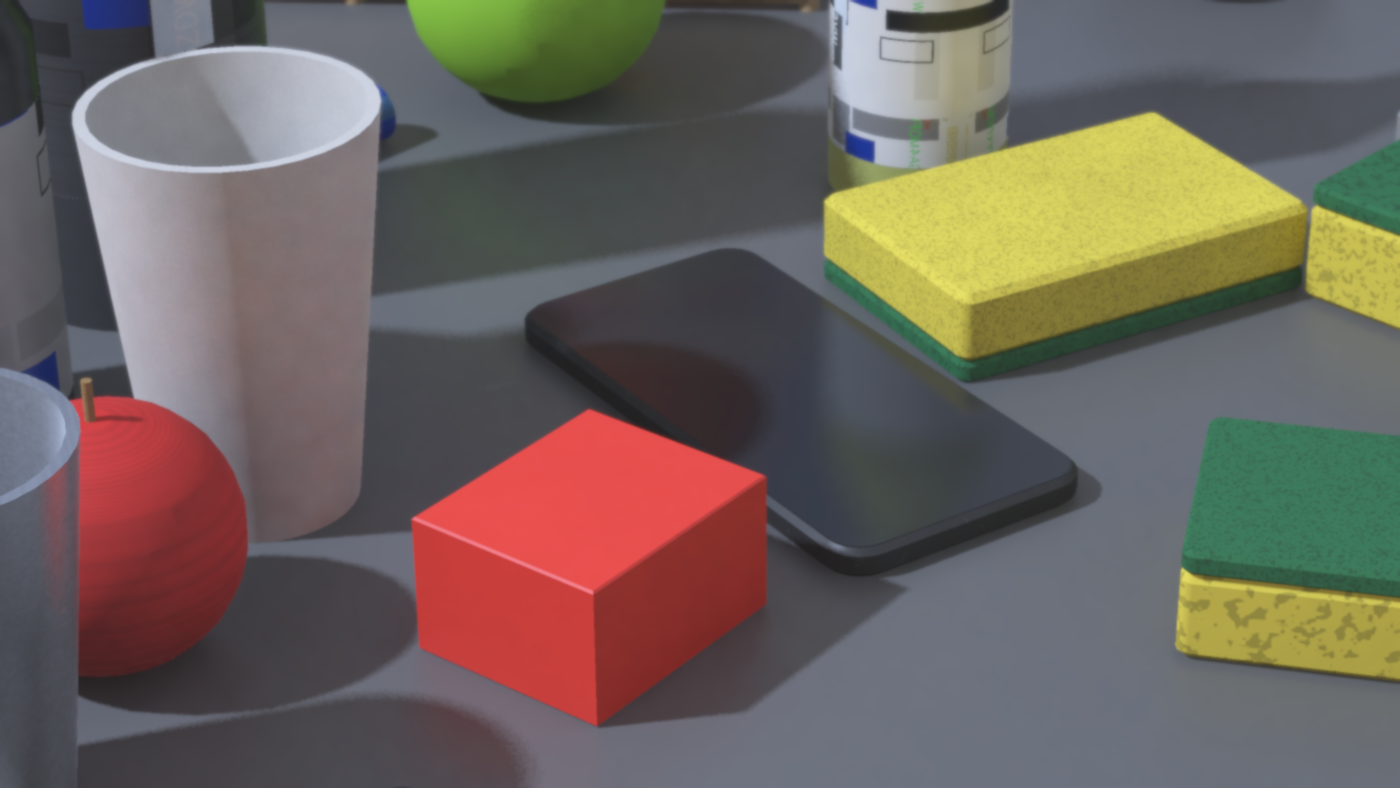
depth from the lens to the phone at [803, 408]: 87.3 cm.
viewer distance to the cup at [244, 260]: 78.6 cm.
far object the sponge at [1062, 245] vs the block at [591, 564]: The sponge.
